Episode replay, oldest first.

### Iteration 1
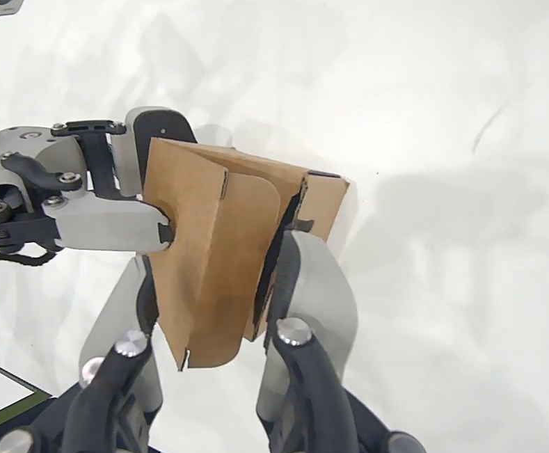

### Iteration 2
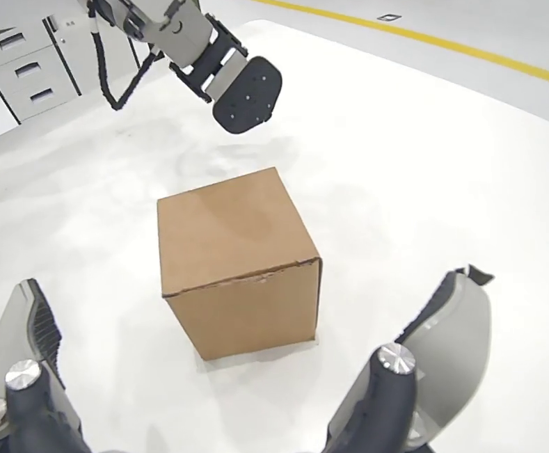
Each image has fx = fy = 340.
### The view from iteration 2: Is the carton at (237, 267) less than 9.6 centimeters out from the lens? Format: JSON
{"value": false}

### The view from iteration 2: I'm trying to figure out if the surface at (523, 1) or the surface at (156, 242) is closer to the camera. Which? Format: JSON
{"value": "surface at (156, 242)"}

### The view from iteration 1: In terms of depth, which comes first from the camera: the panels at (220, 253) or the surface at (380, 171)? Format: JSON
{"value": "panels at (220, 253)"}

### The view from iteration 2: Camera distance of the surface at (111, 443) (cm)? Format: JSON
{"value_cm": 18.1}

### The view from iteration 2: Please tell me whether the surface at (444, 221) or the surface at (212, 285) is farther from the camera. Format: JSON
{"value": "surface at (444, 221)"}

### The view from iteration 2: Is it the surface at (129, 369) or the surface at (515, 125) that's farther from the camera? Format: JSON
{"value": "surface at (515, 125)"}

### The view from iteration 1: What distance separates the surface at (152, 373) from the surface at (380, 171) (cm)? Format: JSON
{"value_cm": 16.8}

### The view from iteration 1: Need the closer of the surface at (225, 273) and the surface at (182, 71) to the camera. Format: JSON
{"value": "surface at (225, 273)"}

